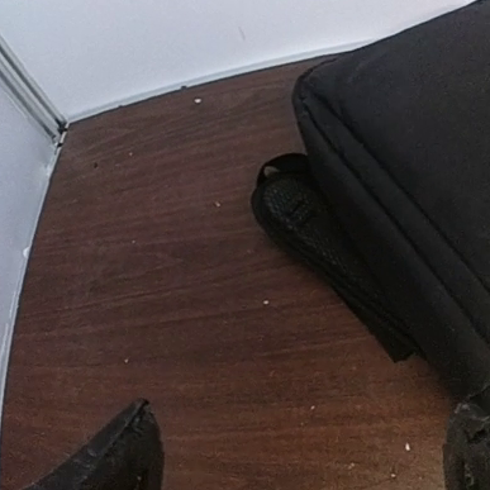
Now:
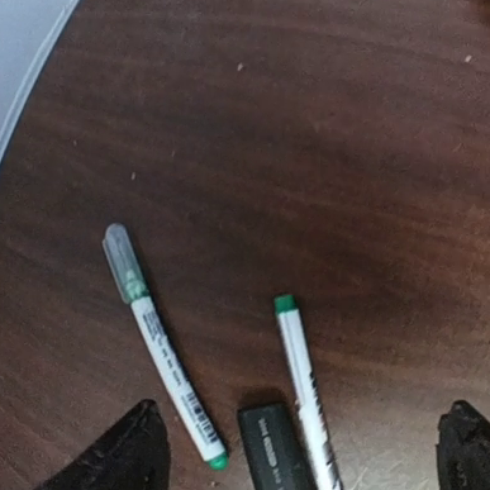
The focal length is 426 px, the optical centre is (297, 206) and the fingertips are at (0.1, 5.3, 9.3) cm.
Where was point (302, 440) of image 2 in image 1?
out of view
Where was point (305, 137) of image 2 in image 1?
[177, 397]
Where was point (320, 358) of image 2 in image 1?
out of view
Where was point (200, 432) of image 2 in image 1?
out of view
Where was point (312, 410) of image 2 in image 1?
out of view
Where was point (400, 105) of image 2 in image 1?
[228, 356]
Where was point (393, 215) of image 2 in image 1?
[243, 432]
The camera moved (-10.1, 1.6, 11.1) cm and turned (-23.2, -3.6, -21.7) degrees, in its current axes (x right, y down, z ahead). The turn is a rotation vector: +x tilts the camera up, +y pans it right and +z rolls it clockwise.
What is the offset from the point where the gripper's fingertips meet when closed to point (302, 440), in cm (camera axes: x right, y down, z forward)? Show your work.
In image 1: out of view, so can't triangulate
Depth ≈ 18.1 cm
Right of the camera ≈ 0.2 cm
Down from the camera ≈ 11.0 cm
Offset = (right, down, depth) - fingertips = (0.2, 11.0, 18.1) - (0.1, 5.3, 9.3) = (0.1, 5.7, 8.8) cm
Would the fingertips close on that exact spot? no
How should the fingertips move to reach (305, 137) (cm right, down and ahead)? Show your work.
In image 1: (177, 397)
Lens distortion: too large to triangulate
Depth ≈ 21.9 cm
Right of the camera = (x - centre x) * depth / focal length = (305 - 297) * 21.9 / 426 = 0.4 cm
Down from the camera = (y - centre y) * depth / focal length = (137 - 206) * 21.9 / 426 = -3.5 cm
Offset = (right, down, depth) - fingertips = (0.4, -3.5, 21.9) - (0.1, 5.3, 9.3) = (0.3, -8.8, 12.6) cm
Would the fingertips close on that exact spot? no
